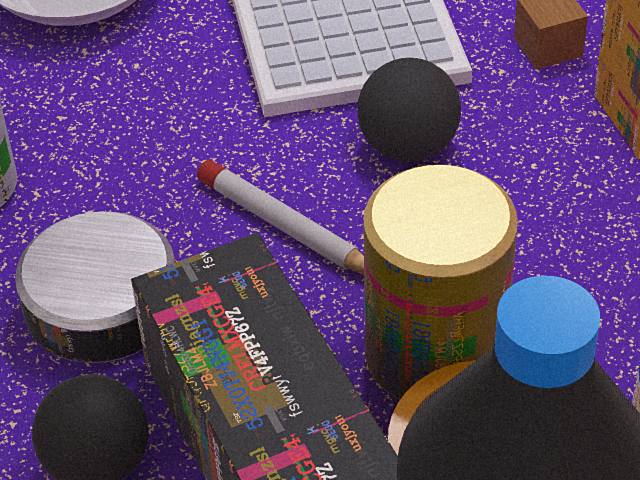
Along the camera's viewing axis, the can at 88,284 is 86 centimeters out.
The camera sees the cube at 550,30 at a depth of 100 centimeters.
From the lens, the ball at 409,109 is about 92 centimeters away.
The picture puts point 403,116 at a depth of 92 centimeters.
